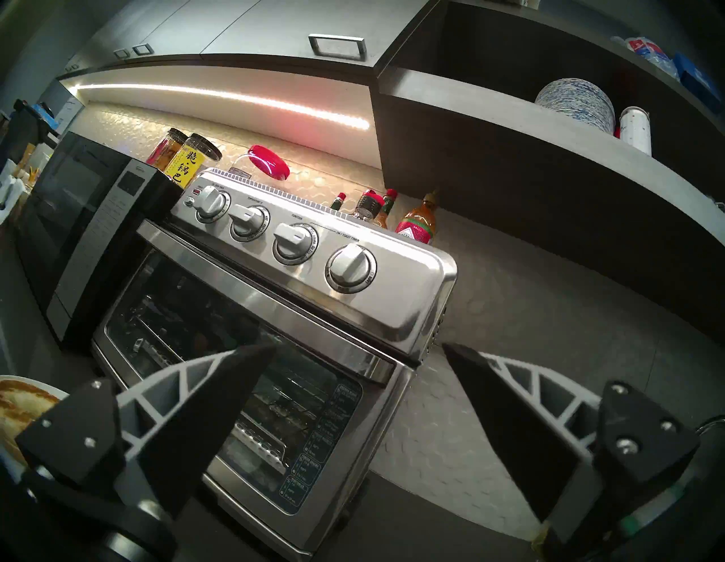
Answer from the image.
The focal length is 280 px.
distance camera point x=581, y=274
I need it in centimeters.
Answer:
55.2
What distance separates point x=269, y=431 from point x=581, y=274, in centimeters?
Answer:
67.0
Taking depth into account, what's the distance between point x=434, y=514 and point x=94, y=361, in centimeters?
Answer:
64.0
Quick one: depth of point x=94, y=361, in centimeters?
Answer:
34.4
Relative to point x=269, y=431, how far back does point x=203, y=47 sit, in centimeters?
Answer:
30.3
